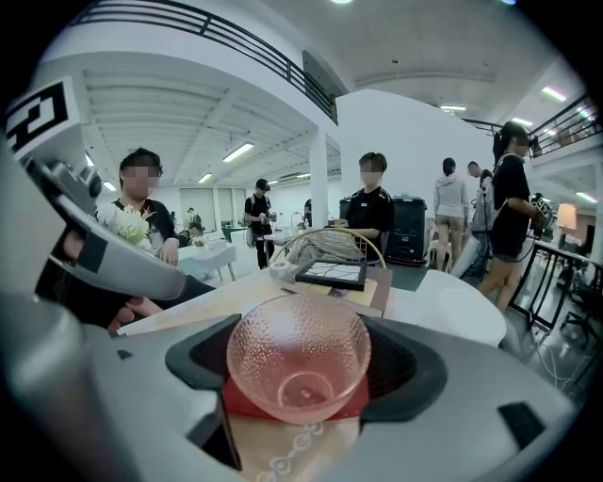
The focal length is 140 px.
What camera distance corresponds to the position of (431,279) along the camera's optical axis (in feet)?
0.505

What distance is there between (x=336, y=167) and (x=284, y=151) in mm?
1795

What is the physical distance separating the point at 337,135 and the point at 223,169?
131.64 inches

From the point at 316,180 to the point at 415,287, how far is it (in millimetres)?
2116

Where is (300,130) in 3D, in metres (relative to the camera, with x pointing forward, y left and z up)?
(2.369, 0.035, 2.244)

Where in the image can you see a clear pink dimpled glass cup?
(300,358)

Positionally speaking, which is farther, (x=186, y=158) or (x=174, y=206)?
(x=174, y=206)

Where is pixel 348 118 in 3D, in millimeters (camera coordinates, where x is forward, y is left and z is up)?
(2304, -958, 2614)

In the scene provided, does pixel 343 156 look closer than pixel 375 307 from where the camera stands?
No

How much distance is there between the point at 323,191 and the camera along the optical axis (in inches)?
89.72

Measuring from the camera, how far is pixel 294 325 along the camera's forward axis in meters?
0.098

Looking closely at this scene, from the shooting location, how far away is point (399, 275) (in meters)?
1.648

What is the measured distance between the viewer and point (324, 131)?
2142mm

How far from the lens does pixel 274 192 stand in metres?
4.832

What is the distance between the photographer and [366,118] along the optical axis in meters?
2.102

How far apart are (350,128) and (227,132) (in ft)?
7.774

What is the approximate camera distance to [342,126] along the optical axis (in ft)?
7.950

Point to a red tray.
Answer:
(245, 402)

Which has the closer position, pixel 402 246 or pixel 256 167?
pixel 402 246
